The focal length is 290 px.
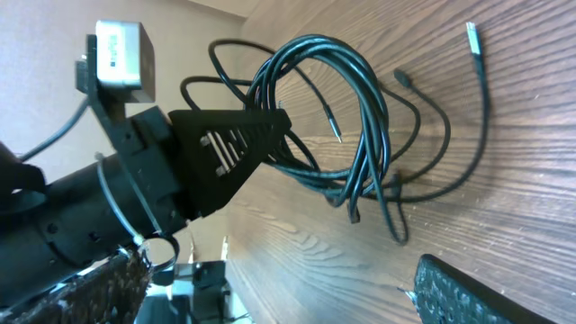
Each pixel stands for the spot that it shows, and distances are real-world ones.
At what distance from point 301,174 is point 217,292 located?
12.574 ft

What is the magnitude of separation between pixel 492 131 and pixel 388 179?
118mm

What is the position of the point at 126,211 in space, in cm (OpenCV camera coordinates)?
(-8.7, 2.8, 16.0)

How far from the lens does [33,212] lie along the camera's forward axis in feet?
0.51

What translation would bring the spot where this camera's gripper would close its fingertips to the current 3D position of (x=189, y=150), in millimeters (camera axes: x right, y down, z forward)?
(-56, -41, 76)

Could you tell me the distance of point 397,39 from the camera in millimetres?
332

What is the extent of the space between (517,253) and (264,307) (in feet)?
1.74

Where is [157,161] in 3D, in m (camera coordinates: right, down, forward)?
(-0.065, 0.001, 0.148)

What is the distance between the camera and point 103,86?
167 mm

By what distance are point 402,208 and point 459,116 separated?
0.11 m

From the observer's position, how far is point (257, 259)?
2.227 feet

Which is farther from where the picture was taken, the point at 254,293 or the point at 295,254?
the point at 254,293

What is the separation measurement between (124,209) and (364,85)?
14.9 cm

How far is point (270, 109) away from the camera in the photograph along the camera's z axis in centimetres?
20.8

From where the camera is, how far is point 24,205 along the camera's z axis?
6.10 inches

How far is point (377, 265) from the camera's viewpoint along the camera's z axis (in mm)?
338

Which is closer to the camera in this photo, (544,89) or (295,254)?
(544,89)

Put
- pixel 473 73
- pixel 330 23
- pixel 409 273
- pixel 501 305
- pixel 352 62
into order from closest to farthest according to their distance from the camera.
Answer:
pixel 501 305, pixel 352 62, pixel 473 73, pixel 409 273, pixel 330 23

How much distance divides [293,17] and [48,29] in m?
0.65

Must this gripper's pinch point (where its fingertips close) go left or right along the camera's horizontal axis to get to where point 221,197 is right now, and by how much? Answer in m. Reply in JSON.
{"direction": "left", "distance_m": 0.038}

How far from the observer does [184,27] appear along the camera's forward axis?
2.869 ft

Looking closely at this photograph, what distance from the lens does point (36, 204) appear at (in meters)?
0.16

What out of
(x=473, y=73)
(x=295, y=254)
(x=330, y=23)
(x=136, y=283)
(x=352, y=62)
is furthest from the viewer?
(x=295, y=254)

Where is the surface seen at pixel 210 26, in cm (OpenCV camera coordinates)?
(-23.5, -41.6, 90.4)

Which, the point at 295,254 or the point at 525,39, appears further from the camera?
the point at 295,254

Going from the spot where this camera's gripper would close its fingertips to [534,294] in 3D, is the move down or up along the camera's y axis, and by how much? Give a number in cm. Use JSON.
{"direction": "down", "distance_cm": 5.9}

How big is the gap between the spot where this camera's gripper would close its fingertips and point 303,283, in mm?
426
